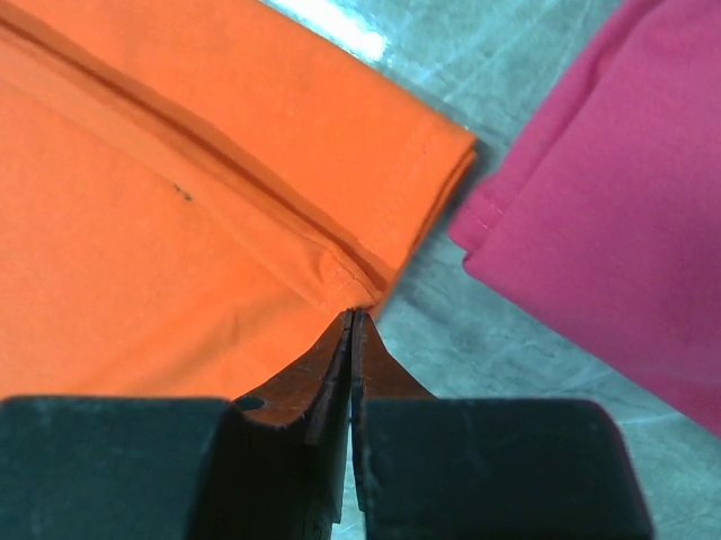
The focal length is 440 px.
Operator: Guess how far the spot at <103, 151> is from the lens.
Robot: About 18.5 cm
Operator: Is the magenta t-shirt located at <608, 225> more remote from the camera than the spot at <288, 333>? True or false?
Robot: False
Operator: does the spot at <567, 234> sit further than 10 cm away from the lens
True or false?
Robot: True
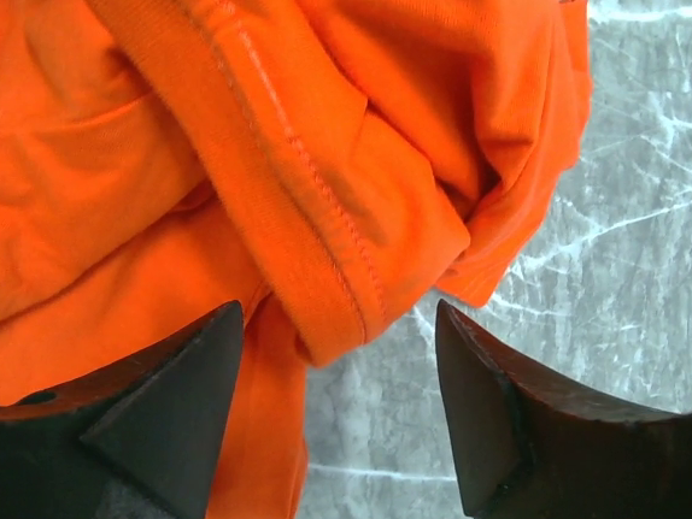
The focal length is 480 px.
Operator: Guess how far the ribbed hem located at <308, 258> is from the lens.
Robot: About 12.5 cm
Operator: Is the spot at <664, 243> more remote from the camera than the spot at <83, 105>? True or false?
Robot: True
Operator: does the spot at <429, 146> sit further than 6.2 cm away from the lens
True or false?
Robot: True
